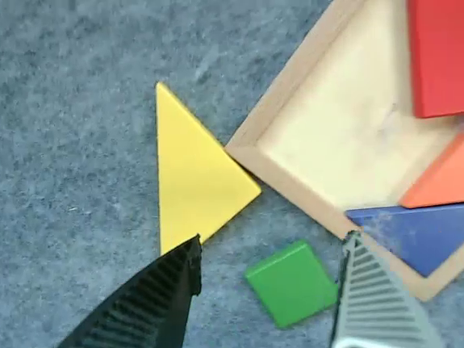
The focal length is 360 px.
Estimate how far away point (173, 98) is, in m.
0.163
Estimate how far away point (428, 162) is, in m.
0.162
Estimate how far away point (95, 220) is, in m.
0.190
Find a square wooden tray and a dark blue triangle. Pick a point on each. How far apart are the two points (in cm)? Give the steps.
Square wooden tray: pixel (332, 136), depth ≈ 16.4 cm
Dark blue triangle: pixel (424, 236), depth ≈ 16.2 cm
Offset in the image plane ≈ 6.0 cm
Depth offset = 16.4 - 16.2 = 0.2 cm
Distance = √(offset in the image plane² + depth offset²) = √(6.0² + 0.2²) = 6.0 cm
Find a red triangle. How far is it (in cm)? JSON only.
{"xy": [450, 181], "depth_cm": 15.6}
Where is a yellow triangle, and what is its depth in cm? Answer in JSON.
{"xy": [204, 189], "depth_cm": 17.1}
